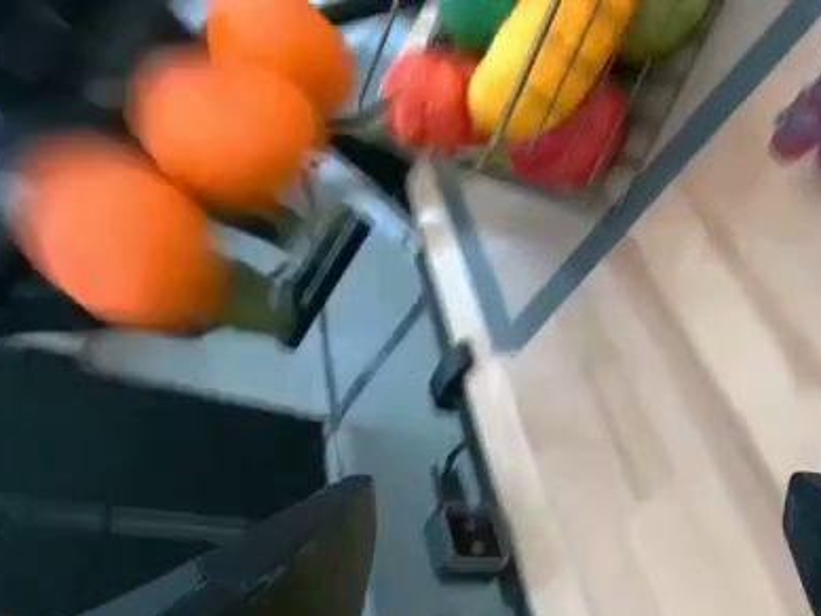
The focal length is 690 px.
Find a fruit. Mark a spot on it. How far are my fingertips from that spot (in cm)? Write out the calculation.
Where the fingertips would meet: at (579, 500), depth ≈ 10.9 cm
Fruit: at (222, 119), depth ≈ 17.7 cm
Forward = object depth − fingertip depth = 17.7 − 10.9 = 6.8 cm
Right of the fingertips ≈ -8.6 cm
Down from the fingertips ≈ -8.8 cm
Straight-line distance = √(forward² + right² + down²) = √(6.8² + (-8.6)² + (-8.8)²) = 14.1 cm
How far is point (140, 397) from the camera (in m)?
2.258
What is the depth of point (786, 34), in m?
0.367
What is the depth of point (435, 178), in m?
0.655
